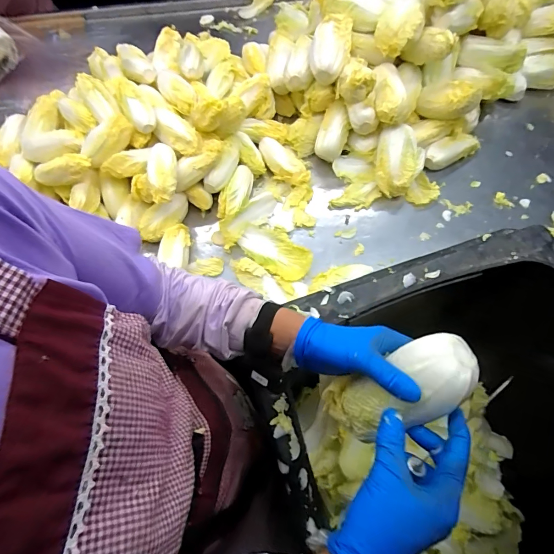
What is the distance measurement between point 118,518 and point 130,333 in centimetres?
12.1

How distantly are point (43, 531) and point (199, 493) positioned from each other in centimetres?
22.5

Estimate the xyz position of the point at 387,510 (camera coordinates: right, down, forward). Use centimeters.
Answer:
(8.8, 18.5, 28.0)

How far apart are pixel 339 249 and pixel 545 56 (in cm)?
93.9

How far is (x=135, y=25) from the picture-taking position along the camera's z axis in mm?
1128

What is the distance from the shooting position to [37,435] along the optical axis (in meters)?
0.194

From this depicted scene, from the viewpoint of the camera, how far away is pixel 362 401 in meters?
0.370

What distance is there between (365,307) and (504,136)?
32.17 inches

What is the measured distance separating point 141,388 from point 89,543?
0.302ft

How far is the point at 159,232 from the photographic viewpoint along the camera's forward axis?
0.736m

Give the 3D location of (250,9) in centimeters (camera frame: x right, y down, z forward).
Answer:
(-9.0, -89.5, 118.2)

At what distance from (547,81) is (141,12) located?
127.0 cm

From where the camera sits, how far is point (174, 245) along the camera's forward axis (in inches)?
28.14

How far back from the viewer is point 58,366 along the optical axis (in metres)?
0.215

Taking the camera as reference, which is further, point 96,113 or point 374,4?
point 374,4

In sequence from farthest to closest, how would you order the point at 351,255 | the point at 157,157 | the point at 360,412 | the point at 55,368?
the point at 351,255 → the point at 157,157 → the point at 360,412 → the point at 55,368

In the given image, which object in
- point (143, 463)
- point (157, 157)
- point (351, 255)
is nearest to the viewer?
point (143, 463)

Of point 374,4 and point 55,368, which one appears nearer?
point 55,368

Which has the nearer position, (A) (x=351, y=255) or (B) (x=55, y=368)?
(B) (x=55, y=368)

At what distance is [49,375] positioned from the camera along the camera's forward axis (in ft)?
0.688

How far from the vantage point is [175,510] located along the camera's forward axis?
260mm

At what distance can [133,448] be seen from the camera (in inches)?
9.42

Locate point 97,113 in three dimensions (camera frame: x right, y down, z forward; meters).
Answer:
(-0.371, -0.338, 0.729)
